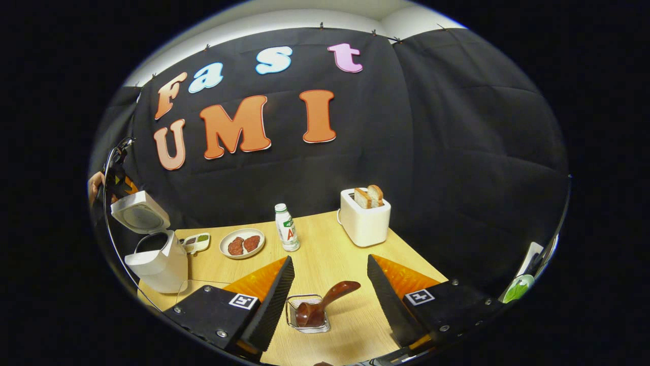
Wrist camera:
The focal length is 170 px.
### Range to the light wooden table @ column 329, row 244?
Approximately 559mm

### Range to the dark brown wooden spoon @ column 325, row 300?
Approximately 192mm

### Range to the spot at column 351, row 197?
Approximately 602mm

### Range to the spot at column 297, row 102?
Approximately 676mm

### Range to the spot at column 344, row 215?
Approximately 623mm

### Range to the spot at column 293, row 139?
Approximately 733mm

